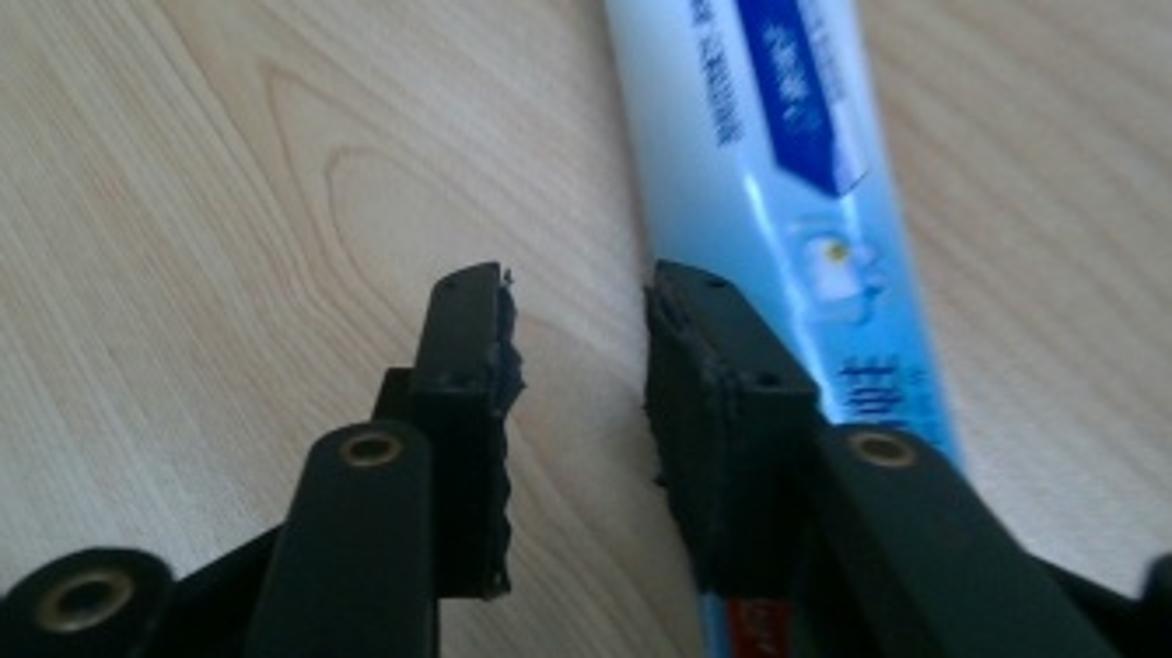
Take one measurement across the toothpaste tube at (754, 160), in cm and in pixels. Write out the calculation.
True size: about 3.8 cm
Edge pixels: (642, 185), (881, 133)
Size in pixels = sqrt((881 - 642)^2 + (185 - 133)^2) = 245 px
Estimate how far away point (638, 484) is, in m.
0.13
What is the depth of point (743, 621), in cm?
8.6
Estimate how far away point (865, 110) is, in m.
0.12
